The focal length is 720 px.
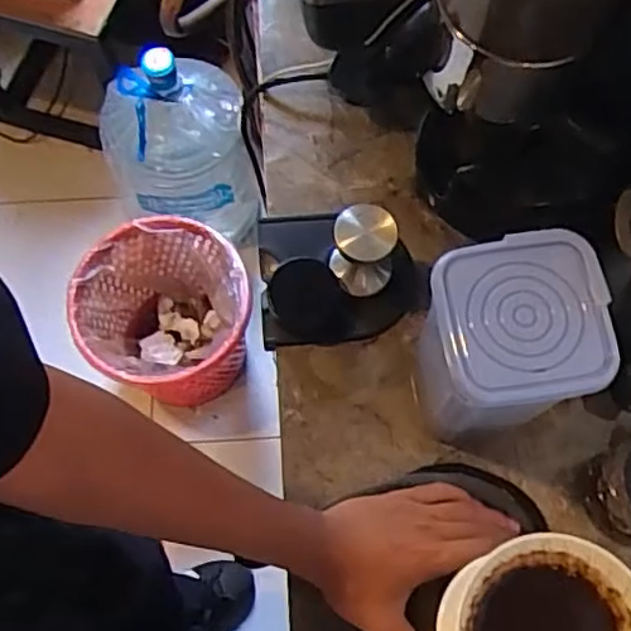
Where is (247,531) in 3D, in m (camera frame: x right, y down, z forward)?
(-0.047, 0.150, 0.501)

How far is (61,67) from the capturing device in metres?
1.75

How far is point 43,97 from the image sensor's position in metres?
1.78

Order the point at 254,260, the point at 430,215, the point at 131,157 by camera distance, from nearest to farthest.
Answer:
the point at 430,215 → the point at 131,157 → the point at 254,260

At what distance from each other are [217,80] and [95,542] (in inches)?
38.04

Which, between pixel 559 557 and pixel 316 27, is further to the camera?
pixel 316 27

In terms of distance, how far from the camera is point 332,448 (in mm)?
609

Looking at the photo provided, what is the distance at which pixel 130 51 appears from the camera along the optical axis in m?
1.61

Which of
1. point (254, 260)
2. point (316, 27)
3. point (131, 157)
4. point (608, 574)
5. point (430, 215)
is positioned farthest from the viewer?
point (254, 260)

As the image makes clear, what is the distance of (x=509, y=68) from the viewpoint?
478 mm

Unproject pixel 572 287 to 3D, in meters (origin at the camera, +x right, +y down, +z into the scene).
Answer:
(0.165, -0.018, 0.459)

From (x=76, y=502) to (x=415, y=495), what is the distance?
0.27m

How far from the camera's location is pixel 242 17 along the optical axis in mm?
851

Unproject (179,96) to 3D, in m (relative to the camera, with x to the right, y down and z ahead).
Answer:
(-0.237, -0.383, 1.255)

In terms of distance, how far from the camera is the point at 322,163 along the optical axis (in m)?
0.70

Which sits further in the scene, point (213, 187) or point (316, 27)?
point (213, 187)

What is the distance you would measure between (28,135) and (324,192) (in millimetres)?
1255

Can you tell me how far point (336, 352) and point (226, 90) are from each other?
0.90 meters

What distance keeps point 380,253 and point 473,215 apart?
0.12 m

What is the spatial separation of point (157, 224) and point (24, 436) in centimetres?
98.5

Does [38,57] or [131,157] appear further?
[38,57]

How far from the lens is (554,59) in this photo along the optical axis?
46.9 centimetres

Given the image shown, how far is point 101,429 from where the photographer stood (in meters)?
0.41
